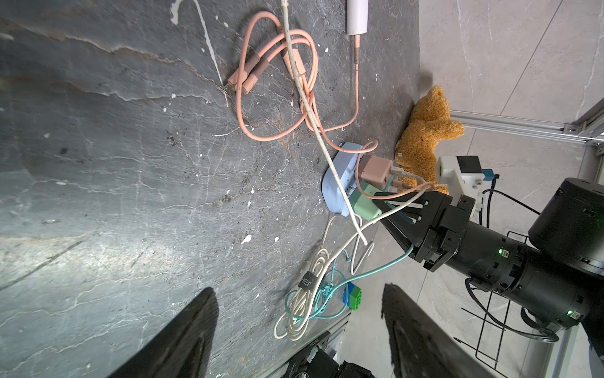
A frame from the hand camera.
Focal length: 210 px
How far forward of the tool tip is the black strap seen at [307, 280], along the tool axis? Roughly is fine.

17 centimetres

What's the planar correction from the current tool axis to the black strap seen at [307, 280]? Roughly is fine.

1 centimetre to the right / 19 centimetres down

